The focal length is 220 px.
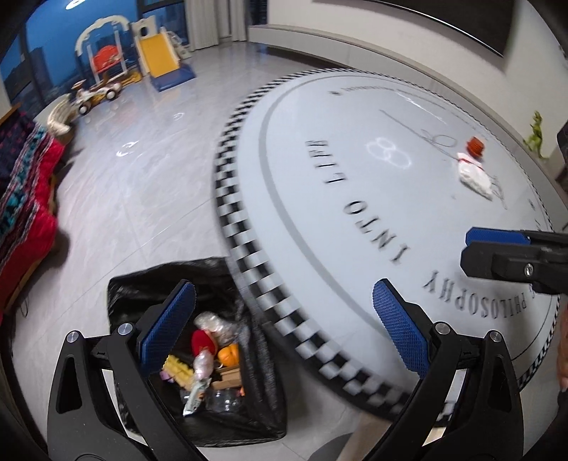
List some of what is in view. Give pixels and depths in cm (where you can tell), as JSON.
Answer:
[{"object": "black trash bag", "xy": [142, 284], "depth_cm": 37.6}, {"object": "yellow toy slide", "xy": [160, 57]}, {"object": "crumpled white bag", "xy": [476, 177]}, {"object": "green toy dinosaur", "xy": [536, 131]}, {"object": "toy car", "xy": [96, 96]}, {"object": "grey tiled floor", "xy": [142, 177], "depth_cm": 80.6}]

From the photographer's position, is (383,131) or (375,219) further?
(383,131)

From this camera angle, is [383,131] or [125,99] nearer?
[383,131]

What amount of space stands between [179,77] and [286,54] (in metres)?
1.206

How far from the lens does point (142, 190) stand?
30.18 inches

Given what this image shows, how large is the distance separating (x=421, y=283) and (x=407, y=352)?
0.419ft

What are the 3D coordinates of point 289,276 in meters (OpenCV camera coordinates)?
(0.004, 0.040, 0.174)

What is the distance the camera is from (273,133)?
10.92 inches

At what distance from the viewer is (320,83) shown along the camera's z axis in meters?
0.391

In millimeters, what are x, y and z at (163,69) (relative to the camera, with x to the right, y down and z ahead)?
(-1213, -1570, 1504)

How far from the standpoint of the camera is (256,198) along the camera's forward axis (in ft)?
0.707

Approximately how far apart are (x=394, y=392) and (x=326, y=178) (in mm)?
221

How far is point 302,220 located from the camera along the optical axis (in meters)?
0.203

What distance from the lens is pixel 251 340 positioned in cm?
31.1

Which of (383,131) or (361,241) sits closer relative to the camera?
(361,241)

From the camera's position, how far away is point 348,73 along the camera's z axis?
1.479 feet

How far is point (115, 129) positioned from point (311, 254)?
5.480 feet

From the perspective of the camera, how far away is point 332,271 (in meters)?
0.177
